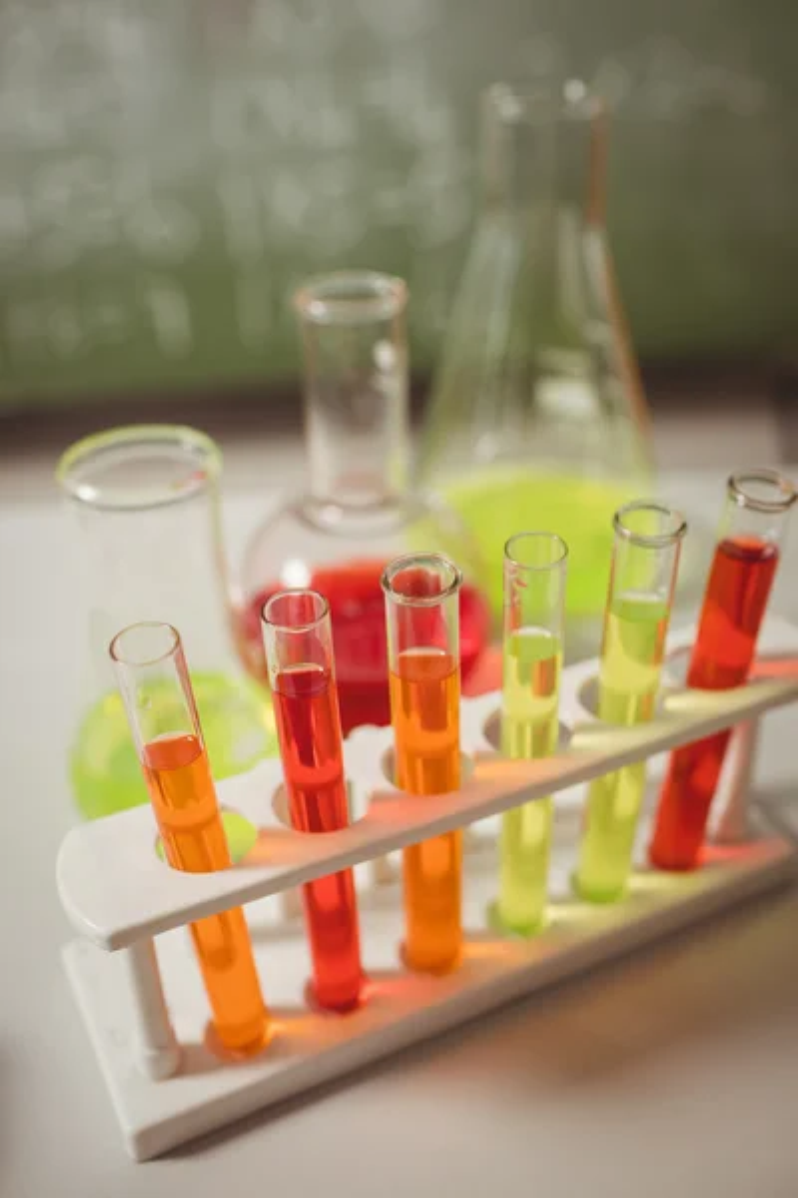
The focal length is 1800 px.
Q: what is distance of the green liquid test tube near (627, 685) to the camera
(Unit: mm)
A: 542 millimeters.
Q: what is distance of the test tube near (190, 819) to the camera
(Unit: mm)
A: 500 millimeters.
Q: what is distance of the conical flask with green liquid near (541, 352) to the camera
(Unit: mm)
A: 723 millimeters.
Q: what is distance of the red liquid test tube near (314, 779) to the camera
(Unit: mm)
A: 508 millimeters.
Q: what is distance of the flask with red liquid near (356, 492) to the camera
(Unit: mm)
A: 658 millimeters.
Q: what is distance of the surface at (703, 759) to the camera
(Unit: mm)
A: 577 millimeters.
